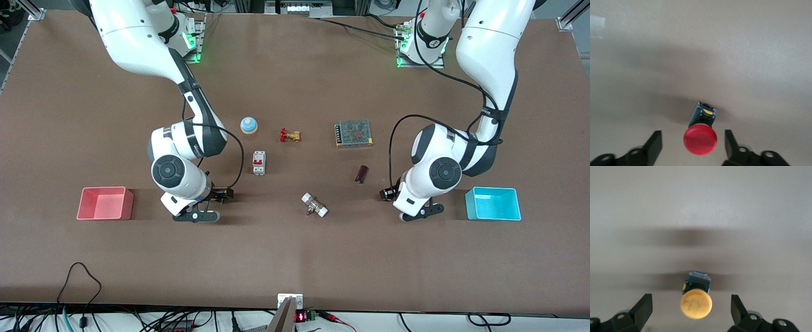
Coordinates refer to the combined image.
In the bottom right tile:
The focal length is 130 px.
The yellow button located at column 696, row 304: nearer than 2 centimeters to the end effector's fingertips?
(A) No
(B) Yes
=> (B)
